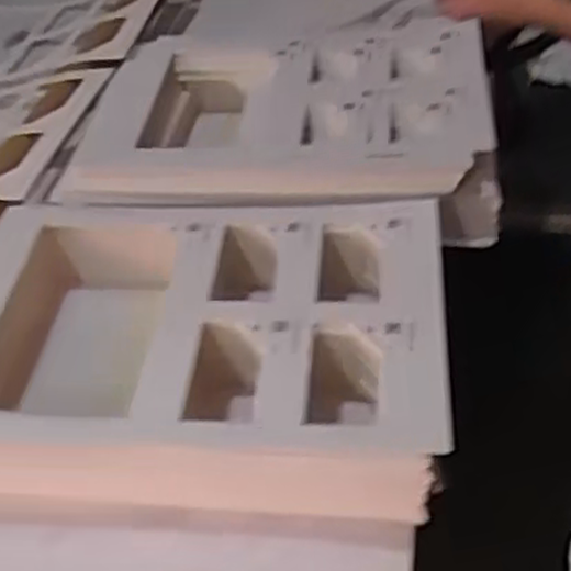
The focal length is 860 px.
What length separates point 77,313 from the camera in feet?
2.692

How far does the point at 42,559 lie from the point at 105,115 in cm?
56.6

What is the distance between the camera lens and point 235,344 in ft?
2.204

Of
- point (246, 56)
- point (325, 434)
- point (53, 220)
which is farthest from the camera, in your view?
point (246, 56)

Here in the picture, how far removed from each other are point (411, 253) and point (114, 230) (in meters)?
0.274

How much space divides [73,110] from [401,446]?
633 mm

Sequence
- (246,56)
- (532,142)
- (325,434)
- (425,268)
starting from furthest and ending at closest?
(532,142) → (246,56) → (425,268) → (325,434)

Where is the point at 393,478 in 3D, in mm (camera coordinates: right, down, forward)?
(72, 129, 580)

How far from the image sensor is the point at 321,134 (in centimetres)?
83.9

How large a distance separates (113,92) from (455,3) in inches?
16.56

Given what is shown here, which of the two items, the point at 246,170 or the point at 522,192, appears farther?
the point at 522,192

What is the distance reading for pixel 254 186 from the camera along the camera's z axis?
0.801 m

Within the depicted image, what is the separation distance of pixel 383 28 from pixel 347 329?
19.30 inches

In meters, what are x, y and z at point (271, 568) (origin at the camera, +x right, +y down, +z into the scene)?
(-0.009, 0.194, 0.598)

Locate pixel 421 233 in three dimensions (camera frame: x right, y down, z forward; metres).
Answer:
(0.112, -0.043, 0.707)

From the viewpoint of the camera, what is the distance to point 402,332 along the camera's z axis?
0.649 meters

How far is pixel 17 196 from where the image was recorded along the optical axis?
88.7cm

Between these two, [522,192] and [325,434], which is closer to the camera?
[325,434]

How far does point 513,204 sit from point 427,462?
2.117ft

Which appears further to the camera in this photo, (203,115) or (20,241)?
(203,115)

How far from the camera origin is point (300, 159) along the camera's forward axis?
32.24 inches

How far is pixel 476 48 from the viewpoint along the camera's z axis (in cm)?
91.8

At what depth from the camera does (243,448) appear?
58.2 cm
